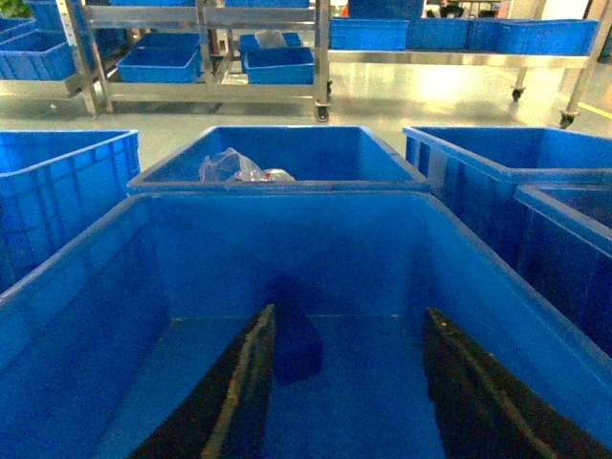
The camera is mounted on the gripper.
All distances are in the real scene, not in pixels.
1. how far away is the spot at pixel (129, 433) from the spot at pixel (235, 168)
435 millimetres
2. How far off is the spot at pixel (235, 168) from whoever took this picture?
654 millimetres
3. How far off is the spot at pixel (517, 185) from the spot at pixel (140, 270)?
424 millimetres
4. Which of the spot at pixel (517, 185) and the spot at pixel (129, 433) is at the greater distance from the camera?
the spot at pixel (517, 185)
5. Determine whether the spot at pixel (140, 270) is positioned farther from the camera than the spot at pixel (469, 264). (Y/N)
Y
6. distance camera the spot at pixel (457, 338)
86 millimetres
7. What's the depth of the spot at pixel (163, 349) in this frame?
417 millimetres
